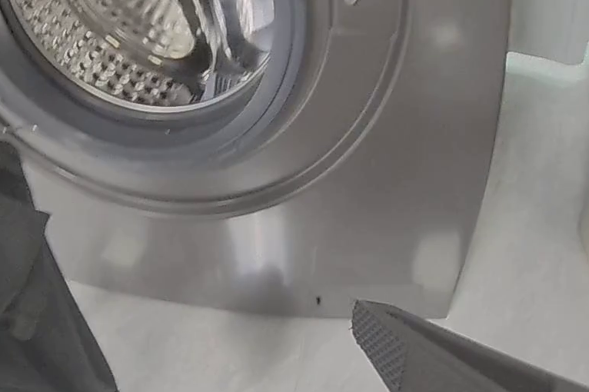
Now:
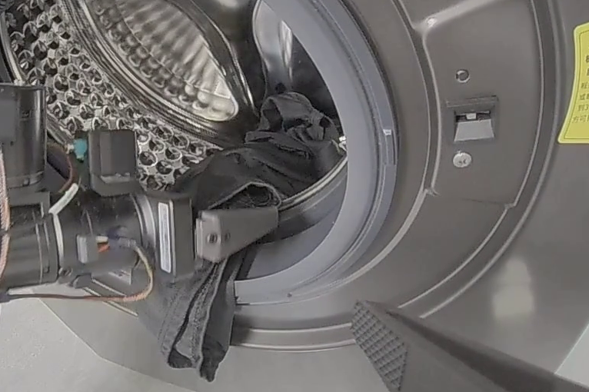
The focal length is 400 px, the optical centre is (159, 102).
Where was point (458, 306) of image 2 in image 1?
[370, 140]
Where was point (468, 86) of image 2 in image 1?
out of view
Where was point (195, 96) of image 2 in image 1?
[154, 38]
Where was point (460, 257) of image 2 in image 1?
[367, 92]
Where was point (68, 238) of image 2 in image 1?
moved
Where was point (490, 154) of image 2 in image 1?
out of view
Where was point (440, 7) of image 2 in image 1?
out of view
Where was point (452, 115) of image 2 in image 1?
out of view
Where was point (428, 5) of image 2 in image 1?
out of view
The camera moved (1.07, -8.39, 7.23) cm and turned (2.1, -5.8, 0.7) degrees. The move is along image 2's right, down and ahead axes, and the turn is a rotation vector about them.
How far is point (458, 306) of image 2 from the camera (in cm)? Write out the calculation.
Match in image 1: (370, 140)
Lens distortion: too large to triangulate
Depth by eye ≈ 19.3 cm
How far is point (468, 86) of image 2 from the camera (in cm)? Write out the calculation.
Match in image 1: out of view, so can't triangulate
Depth by eye ≈ 13.3 cm
